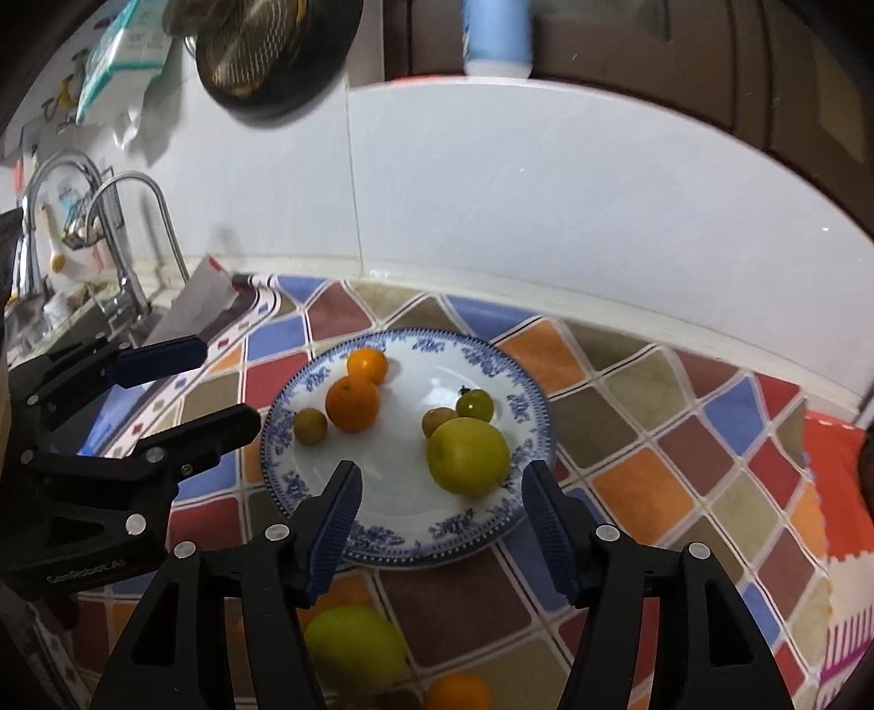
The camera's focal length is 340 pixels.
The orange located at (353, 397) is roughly 4 centimeters across.
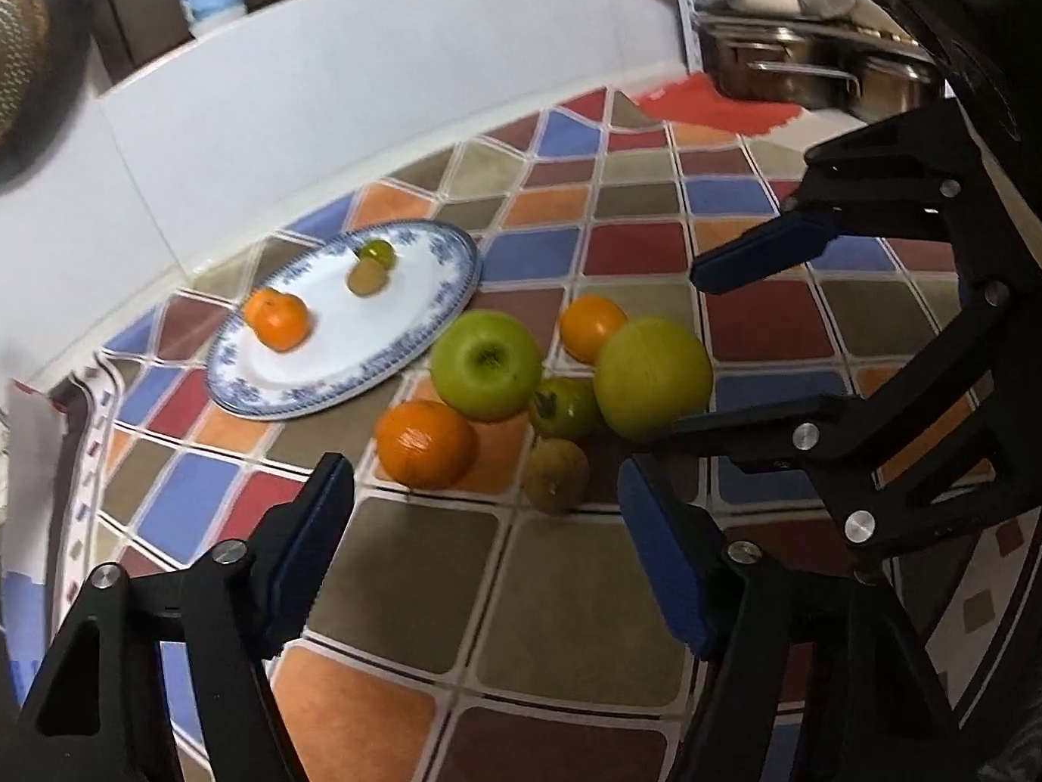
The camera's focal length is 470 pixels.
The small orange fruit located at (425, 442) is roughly 4 centimeters across.
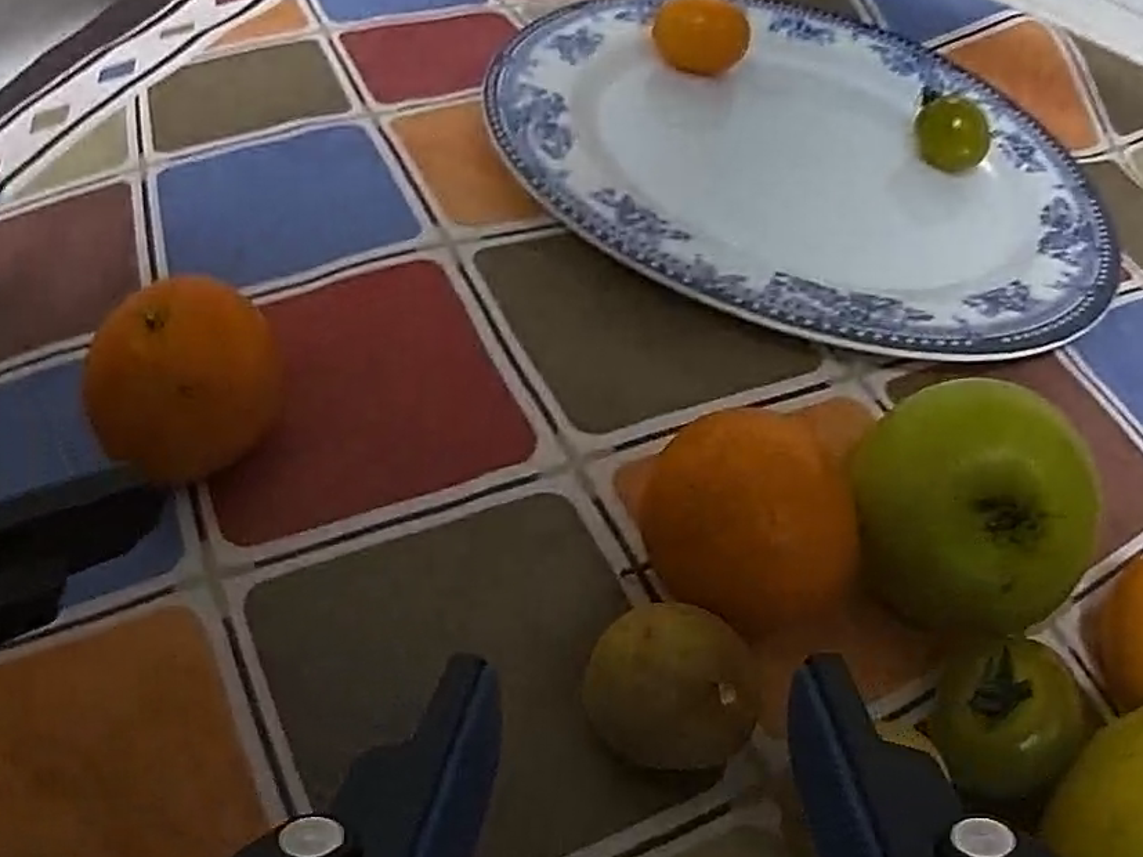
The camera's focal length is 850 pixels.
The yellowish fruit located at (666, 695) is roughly 3 centimeters across.
